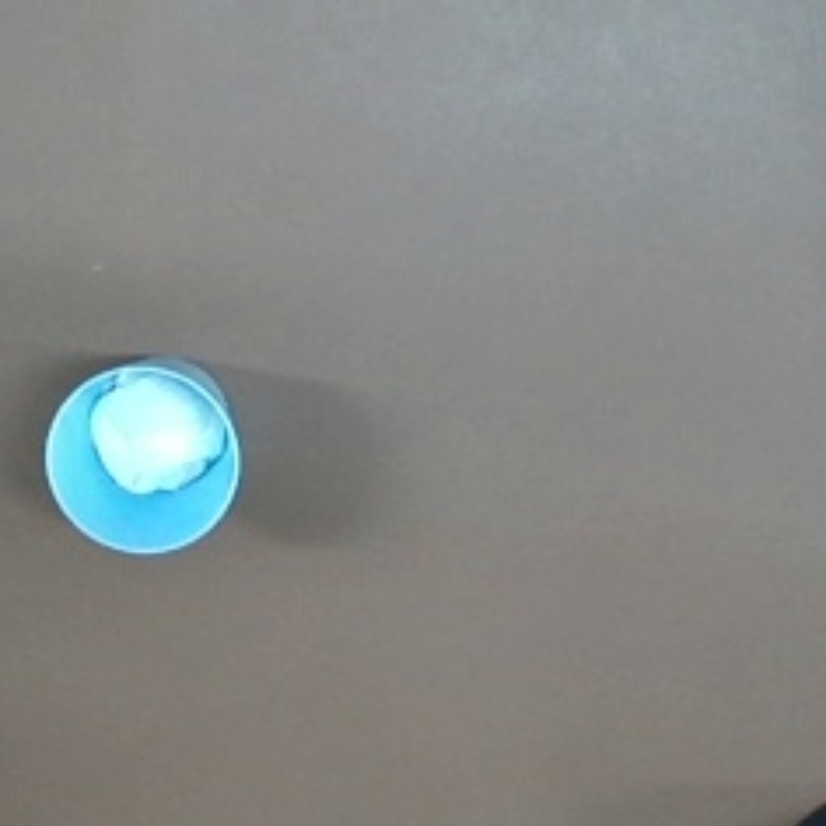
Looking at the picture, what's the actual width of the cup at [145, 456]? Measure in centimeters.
8.1 centimeters
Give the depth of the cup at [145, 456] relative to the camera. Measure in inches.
23.9 inches
